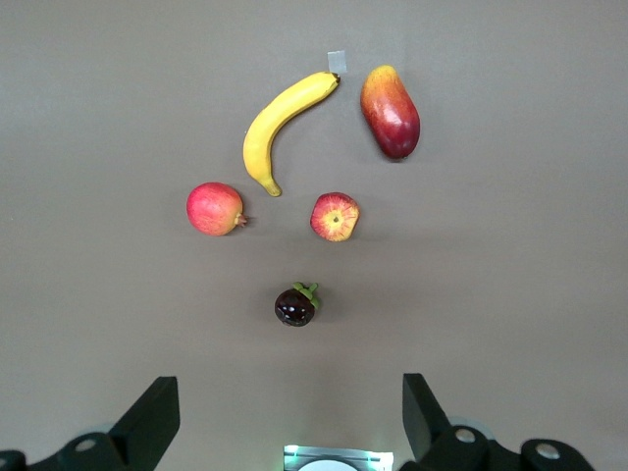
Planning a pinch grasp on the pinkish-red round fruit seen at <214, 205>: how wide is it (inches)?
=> 3.0
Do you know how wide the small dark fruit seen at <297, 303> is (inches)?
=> 2.6
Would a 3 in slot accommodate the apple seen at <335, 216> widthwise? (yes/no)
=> yes
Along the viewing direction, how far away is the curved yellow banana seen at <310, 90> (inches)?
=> 19.7
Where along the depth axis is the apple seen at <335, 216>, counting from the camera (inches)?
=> 20.2
